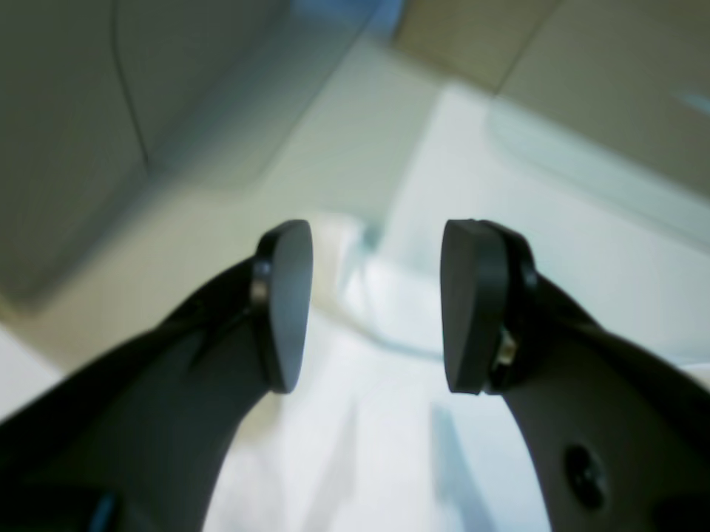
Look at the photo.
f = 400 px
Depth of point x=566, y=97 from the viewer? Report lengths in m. It's roughly 0.274 m from the lens.
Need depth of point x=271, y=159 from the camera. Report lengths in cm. Roughly 26.7 cm from the viewpoint.
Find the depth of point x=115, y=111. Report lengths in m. Around 0.201 m.
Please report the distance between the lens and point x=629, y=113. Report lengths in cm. Point x=629, y=113 sits about 26.3 cm away.
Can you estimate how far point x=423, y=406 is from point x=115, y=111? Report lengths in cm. About 21.0 cm apart.
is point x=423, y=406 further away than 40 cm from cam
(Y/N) N
